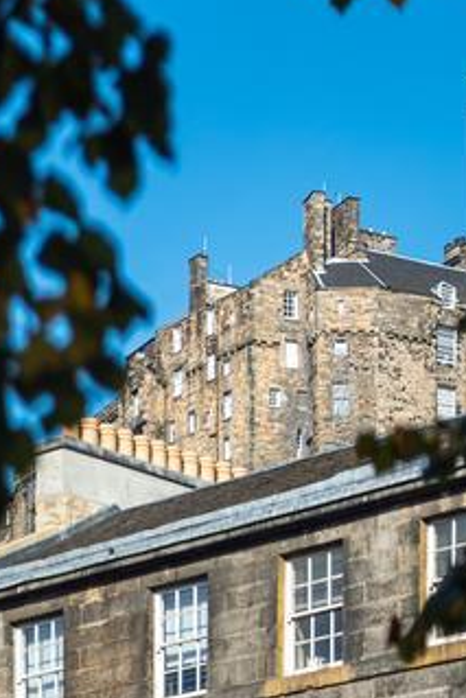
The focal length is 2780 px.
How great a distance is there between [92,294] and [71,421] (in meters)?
0.41

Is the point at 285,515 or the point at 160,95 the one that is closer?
the point at 160,95

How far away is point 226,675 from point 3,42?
28.4m

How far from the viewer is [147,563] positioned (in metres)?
37.5

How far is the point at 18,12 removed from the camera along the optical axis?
8097 millimetres

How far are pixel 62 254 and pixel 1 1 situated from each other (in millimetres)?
796

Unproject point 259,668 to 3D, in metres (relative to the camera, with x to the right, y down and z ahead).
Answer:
(0.34, 4.11, 35.64)

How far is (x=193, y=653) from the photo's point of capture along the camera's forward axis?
37.0 meters

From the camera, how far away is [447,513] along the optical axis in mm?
33442

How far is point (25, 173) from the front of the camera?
25.8 ft

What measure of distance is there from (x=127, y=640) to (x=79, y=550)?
1763 mm

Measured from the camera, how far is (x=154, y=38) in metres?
7.89

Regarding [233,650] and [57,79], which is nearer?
[57,79]

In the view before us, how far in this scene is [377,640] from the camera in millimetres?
33993

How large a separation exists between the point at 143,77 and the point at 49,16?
353mm

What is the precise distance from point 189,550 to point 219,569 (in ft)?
1.90

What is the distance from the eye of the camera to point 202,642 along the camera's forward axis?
36.9 meters

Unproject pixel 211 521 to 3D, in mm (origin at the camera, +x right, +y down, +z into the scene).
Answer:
(-289, 2277, 36557)

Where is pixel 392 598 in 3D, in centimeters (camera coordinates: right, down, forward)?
(195, 305, 3385)

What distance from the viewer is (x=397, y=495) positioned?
33752 millimetres

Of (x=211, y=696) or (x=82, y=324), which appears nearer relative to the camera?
(x=82, y=324)
